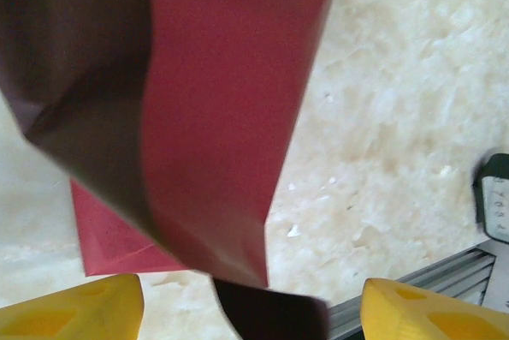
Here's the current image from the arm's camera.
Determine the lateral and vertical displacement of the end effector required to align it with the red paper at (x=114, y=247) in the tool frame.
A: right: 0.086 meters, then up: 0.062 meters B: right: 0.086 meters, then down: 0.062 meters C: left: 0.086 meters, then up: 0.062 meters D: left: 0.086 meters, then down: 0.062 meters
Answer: D
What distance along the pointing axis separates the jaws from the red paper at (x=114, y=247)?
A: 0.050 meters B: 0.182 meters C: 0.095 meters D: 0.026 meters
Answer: C
